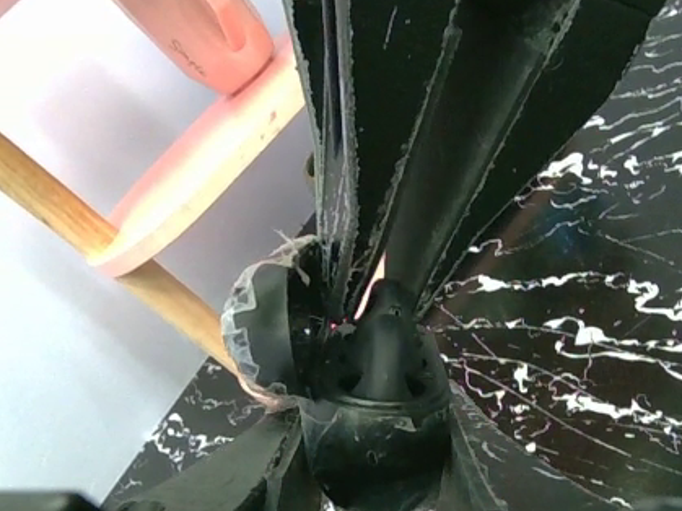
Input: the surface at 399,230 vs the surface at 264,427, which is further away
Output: the surface at 399,230
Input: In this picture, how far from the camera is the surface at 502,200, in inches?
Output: approximately 5.3 inches
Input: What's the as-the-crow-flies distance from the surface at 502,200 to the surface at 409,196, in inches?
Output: approximately 0.8 inches
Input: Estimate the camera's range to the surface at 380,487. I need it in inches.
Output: approximately 4.1 inches
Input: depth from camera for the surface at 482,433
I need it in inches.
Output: approximately 4.0 inches
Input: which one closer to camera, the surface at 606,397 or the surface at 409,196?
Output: the surface at 409,196
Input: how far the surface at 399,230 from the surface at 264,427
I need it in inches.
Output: approximately 2.0 inches
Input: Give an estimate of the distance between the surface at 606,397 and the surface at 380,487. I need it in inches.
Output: approximately 10.9 inches
